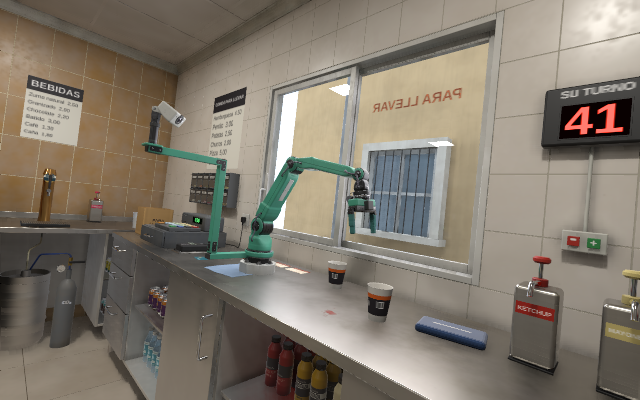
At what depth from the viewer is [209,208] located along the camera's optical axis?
2.52m

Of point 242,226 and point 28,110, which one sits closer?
point 242,226

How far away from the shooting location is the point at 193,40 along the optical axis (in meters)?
2.65

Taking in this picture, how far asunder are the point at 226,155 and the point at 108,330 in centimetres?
148.3

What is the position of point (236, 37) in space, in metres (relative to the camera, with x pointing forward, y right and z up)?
(2.436, -0.663, 1.290)

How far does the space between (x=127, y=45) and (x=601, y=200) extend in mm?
3597

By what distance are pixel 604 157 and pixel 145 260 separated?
227.6cm

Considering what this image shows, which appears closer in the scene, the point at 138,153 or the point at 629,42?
the point at 629,42

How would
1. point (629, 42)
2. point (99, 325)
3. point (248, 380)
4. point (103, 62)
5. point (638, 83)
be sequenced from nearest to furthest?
point (638, 83), point (629, 42), point (248, 380), point (99, 325), point (103, 62)

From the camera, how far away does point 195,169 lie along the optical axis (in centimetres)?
277.4

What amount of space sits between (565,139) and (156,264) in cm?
219.7

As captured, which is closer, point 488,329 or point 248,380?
point 488,329

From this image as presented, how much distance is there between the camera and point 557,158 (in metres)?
0.96

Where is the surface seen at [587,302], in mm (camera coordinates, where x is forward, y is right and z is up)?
(882, 769, -295)

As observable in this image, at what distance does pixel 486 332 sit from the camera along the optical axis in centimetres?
97.5

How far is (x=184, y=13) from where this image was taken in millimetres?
2270

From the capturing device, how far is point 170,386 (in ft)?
4.51

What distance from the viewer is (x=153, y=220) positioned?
227.3 centimetres

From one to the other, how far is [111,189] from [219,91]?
1.43 meters

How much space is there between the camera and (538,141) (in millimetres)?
1000

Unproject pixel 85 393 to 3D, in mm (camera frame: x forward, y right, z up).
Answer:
(1783, -1363, -1125)

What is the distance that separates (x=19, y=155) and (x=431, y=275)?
3.17m

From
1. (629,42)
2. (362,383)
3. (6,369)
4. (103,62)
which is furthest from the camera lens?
(103,62)
